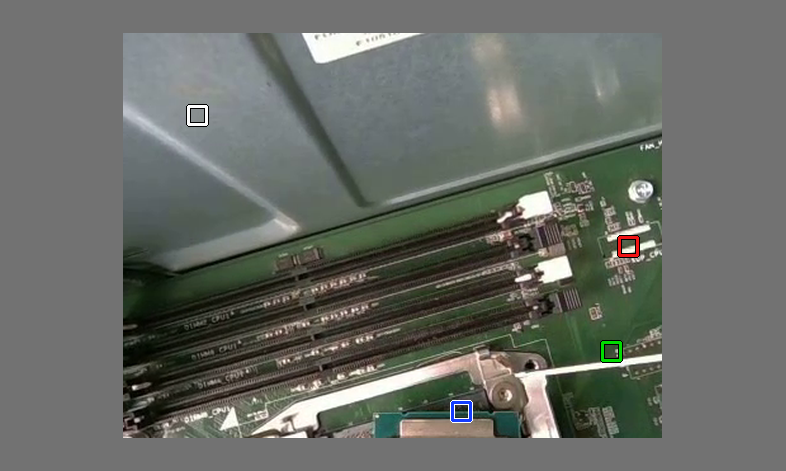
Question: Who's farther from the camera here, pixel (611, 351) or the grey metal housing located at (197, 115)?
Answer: Between pixel (611, 351) and the grey metal housing located at (197, 115), the object deeper in the scene is pixel (611, 351).

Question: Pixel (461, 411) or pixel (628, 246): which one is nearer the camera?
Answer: Depth-wise, of pixel (461, 411) and pixel (628, 246), the nearer is pixel (461, 411).

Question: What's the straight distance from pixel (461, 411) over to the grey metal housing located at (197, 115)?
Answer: The real-world distance between pixel (461, 411) and the grey metal housing located at (197, 115) is approximately 10.7cm.

